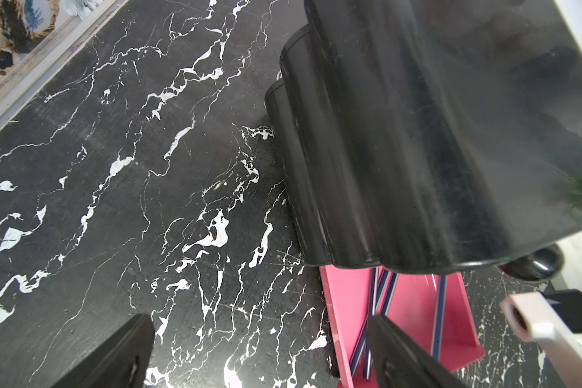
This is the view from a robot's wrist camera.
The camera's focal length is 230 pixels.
lateral move to align with the black knob: right: 16.5cm
the black knob distance along gripper axis: 4.5cm
